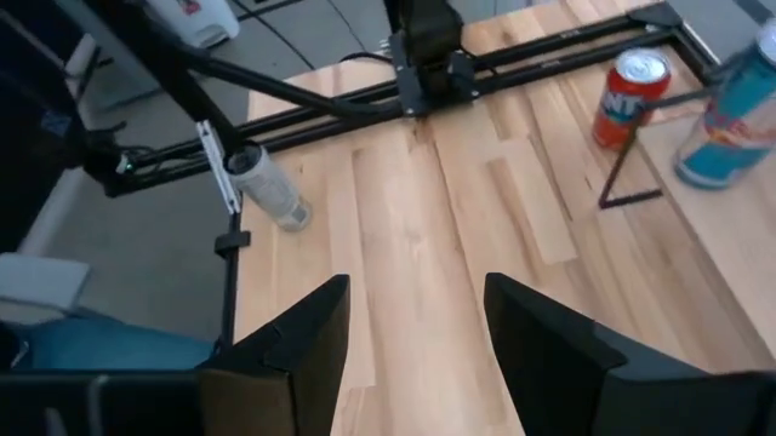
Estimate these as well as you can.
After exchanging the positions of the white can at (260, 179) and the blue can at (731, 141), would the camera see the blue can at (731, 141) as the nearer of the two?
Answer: No
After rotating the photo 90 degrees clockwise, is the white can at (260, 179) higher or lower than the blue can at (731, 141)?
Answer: Higher
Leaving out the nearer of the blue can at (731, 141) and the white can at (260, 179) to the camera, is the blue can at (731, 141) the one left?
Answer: No
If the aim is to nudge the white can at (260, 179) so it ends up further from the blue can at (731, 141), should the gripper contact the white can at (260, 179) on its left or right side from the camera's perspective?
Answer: Right
